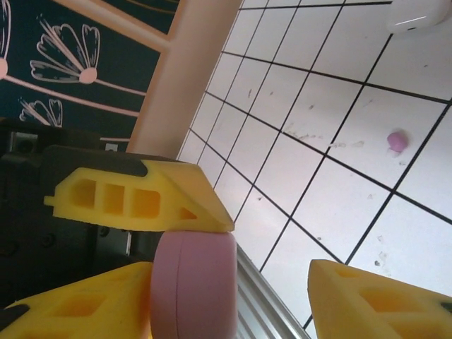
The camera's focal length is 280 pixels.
If the tiles at (x=318, y=176) switched sides relative to the gripper, would it end up on the camera's right?
no
If the gripper swept sideways toward the tiles at (x=318, y=176), which of its sides, right or left, would the gripper reach first, as seen from the camera?
left
Imagine wiping the image blank with a sideways stroke beginning at the left border. Does the white case at (x=417, y=13) vanish ahead of the centre point?
no
